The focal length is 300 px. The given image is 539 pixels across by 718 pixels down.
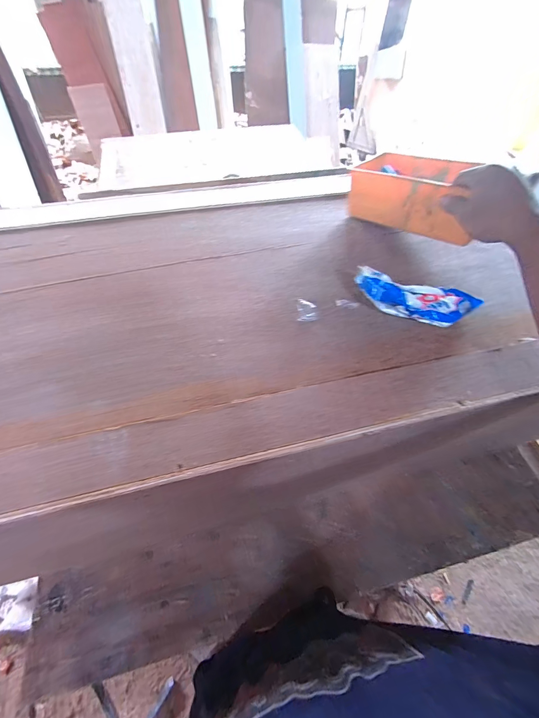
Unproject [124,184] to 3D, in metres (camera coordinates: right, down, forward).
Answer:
(-0.741, -0.893, 1.539)

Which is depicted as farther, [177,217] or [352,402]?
[177,217]

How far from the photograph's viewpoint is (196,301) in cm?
45.5

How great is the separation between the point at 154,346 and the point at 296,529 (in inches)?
22.09

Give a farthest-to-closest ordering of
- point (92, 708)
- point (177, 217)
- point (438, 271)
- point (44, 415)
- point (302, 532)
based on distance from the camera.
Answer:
point (92, 708)
point (302, 532)
point (177, 217)
point (438, 271)
point (44, 415)

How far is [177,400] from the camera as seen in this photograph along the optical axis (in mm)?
362

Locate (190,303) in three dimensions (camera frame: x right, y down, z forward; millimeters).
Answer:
(-119, -83, 453)

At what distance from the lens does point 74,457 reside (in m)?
0.319

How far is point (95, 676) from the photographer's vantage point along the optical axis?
1.828ft

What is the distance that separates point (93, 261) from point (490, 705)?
26.56 inches

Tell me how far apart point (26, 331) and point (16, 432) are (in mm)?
149

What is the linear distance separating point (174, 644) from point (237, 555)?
0.632 feet

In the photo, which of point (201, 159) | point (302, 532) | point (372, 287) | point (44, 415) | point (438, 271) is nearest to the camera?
point (44, 415)

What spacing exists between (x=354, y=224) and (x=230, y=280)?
0.913 feet

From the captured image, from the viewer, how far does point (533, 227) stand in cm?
34.0

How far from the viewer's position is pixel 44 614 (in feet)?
2.002

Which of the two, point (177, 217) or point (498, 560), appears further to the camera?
point (498, 560)

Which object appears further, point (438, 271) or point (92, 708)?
point (92, 708)

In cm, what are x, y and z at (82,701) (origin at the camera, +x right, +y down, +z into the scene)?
(-70.4, 128.7, 113.2)

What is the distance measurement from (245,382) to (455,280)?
1.308ft

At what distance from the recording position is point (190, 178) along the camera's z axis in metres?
1.748

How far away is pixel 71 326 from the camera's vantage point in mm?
417

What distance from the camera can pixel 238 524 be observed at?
0.699 metres
